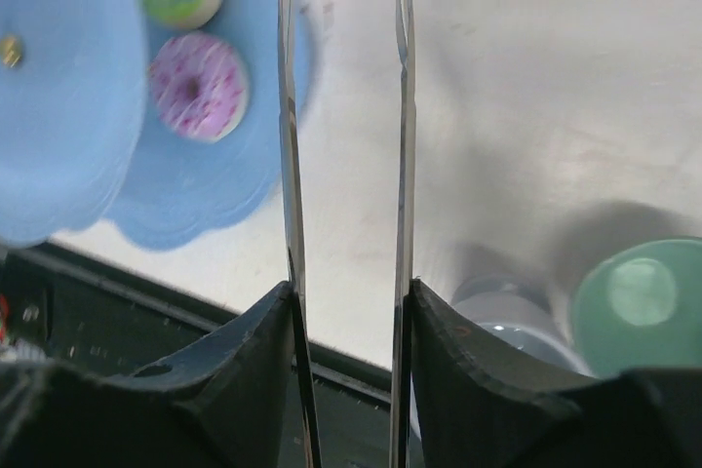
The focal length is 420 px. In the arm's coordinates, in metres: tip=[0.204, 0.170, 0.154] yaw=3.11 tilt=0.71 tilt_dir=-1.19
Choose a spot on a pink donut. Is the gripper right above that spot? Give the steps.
Pink donut: pixel (196, 87)
Where the gripper would land: (422, 216)
Error right in the image ~ -0.140 m
Error up in the image ~ 0.083 m
Image right, in the arm's axes = (cos(yaw), sin(yaw)) = (cos(3.11), sin(3.11)) = (-1.000, 0.032)
Image up, in the arm's axes = (-sin(yaw), cos(yaw)) = (-0.032, -1.000)
Move = error right * image right + error up * image up = -0.140 * (-1.000, 0.032) + 0.083 * (-0.032, -1.000) = (0.137, -0.087) m
New position = tip + move = (0.204, 0.170) + (0.137, -0.087) = (0.341, 0.083) m
Length of the move = sqrt(0.137**2 + (-0.087)**2) = 0.162 m
Lined up (within 0.02 m)? 0.162 >= 0.02, so no
